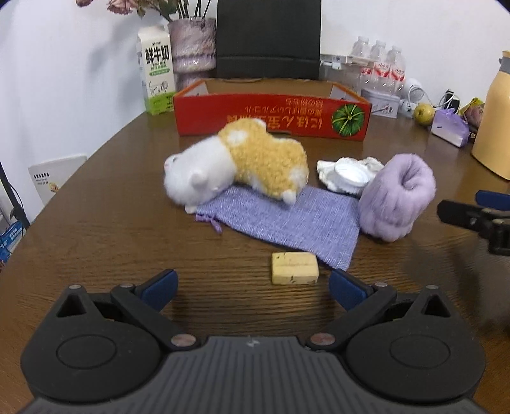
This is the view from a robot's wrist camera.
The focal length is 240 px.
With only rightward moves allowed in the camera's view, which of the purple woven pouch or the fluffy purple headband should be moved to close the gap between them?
the purple woven pouch

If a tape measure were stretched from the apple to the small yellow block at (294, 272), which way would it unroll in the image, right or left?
left

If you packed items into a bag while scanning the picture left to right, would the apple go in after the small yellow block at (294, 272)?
yes

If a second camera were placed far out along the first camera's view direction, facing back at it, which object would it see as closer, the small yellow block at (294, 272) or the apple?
the apple

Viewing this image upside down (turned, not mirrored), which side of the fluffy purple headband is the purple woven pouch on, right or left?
right

